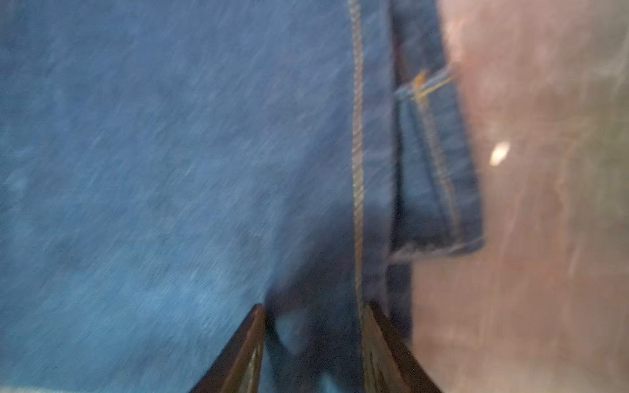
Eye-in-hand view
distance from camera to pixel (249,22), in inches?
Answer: Around 3.8 in
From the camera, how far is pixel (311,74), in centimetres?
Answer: Around 9.4 cm
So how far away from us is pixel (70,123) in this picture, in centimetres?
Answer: Around 10.6 cm
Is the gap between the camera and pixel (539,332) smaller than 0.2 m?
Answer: Yep
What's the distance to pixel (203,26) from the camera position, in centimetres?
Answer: Around 9.8 cm
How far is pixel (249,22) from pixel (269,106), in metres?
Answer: Around 0.036 m
